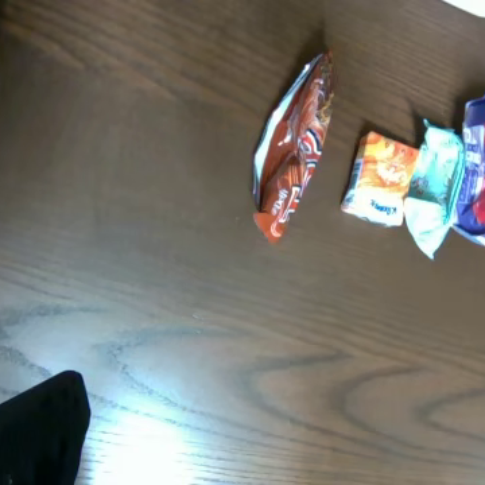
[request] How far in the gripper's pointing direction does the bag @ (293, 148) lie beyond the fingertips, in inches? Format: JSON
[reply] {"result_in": 11.9}
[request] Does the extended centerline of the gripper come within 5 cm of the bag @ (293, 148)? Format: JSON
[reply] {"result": true}
